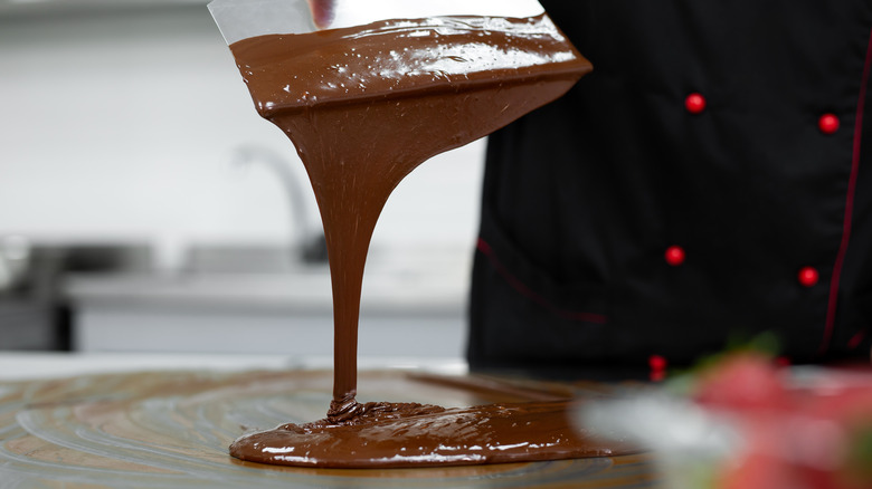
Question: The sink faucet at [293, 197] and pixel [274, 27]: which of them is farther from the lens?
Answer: the sink faucet at [293, 197]

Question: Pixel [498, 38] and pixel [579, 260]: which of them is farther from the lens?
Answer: pixel [579, 260]

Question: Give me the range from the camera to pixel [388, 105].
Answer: about 101.9 cm

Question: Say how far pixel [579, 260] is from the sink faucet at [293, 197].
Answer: about 136.9 cm

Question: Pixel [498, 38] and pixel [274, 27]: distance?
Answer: about 18.4 cm

